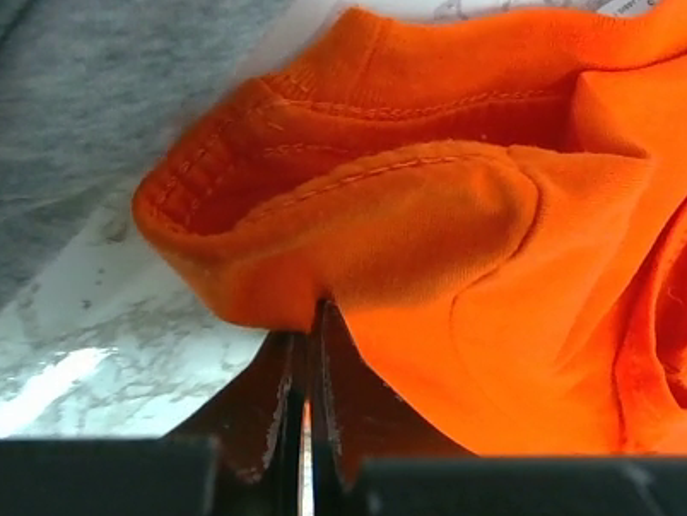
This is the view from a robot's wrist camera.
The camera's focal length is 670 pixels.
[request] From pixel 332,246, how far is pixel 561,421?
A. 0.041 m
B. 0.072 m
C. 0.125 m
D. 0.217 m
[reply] C. 0.125 m
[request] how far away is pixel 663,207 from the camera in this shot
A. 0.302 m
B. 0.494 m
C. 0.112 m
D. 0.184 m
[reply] D. 0.184 m
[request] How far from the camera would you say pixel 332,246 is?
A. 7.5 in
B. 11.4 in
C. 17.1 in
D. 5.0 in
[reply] D. 5.0 in
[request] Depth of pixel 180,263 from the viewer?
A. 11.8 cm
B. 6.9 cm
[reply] A. 11.8 cm
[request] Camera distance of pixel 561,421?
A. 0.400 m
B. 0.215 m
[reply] B. 0.215 m
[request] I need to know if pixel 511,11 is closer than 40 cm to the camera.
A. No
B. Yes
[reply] B. Yes
